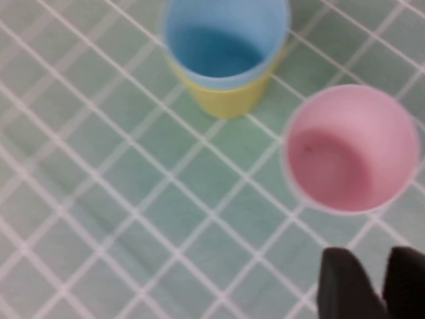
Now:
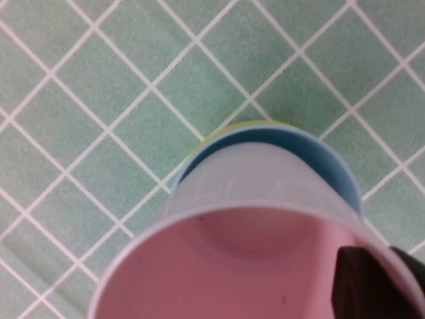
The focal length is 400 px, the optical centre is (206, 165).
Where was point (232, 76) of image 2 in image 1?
hidden
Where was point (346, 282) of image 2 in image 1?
on the gripper
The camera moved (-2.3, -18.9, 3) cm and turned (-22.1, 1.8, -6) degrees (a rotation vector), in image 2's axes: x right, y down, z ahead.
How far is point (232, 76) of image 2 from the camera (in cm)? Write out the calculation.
Same point in image 1: hidden, so can't triangulate
Depth by eye ≈ 26.6 cm
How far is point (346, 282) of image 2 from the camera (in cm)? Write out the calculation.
Same point in image 1: it moves with the camera, so can't triangulate
Depth by eye ≈ 10.1 cm
